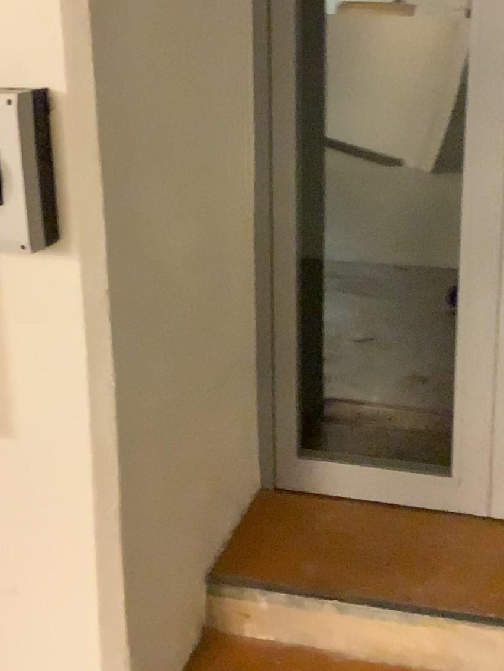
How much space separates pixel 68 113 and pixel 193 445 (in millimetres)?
833

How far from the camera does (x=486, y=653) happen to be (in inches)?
78.4

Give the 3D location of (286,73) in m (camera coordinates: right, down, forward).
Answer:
(0.08, -0.62, 2.19)

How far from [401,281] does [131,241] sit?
8.62ft

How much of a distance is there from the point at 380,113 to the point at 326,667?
2.76 m

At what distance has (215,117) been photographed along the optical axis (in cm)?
196

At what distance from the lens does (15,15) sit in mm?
1367

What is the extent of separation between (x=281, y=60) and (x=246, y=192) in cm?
33

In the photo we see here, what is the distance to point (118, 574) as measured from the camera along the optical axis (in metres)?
1.70

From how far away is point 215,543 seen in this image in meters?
2.22

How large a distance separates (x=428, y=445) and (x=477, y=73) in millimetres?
1142

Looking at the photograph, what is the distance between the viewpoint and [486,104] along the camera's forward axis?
1.96 m

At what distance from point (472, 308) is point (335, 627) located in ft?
2.51

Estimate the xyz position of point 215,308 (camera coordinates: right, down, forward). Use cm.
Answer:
(-8, -6, 207)

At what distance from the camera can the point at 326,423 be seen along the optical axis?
288 cm

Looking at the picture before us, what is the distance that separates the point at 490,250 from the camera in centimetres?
210

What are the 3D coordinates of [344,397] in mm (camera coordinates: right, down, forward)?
(297, 196, 3053)

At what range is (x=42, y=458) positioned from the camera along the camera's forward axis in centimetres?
163
